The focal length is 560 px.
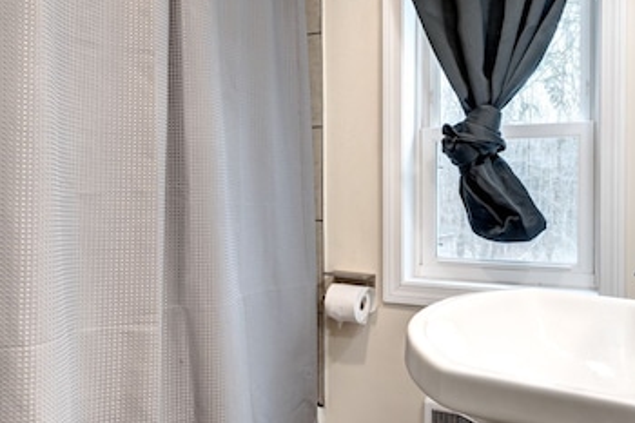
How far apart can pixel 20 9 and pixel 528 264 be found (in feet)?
5.18

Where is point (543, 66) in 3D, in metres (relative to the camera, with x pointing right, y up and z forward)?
(0.75, 0.48, 1.82)

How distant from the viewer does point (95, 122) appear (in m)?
1.15

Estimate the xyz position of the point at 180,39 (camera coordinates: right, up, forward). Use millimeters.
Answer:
(-327, 415, 1346)

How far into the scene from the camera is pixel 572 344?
3.52ft

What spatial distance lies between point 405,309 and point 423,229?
11.3 inches

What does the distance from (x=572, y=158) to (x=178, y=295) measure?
1288 millimetres

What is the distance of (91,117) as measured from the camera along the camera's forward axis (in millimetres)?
1146

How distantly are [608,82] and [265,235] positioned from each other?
1118 mm

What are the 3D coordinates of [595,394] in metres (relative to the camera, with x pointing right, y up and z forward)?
(0.31, -0.20, 0.60)

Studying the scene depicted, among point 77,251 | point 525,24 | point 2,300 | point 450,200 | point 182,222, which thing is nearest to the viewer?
point 2,300

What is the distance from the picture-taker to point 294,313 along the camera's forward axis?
182 centimetres

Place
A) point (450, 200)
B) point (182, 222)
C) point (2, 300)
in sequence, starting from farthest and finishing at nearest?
point (450, 200)
point (182, 222)
point (2, 300)

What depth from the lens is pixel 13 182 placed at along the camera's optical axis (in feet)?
3.17

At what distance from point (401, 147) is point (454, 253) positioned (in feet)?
1.37

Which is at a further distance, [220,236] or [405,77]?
[405,77]

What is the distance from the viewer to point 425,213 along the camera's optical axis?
1.95 meters

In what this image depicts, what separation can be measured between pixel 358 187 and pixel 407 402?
76 centimetres

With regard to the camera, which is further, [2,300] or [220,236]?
[220,236]

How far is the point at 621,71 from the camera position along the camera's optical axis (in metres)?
1.58

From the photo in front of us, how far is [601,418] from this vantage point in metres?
0.59

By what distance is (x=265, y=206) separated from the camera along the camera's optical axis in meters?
1.70

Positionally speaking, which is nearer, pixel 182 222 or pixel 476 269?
pixel 182 222
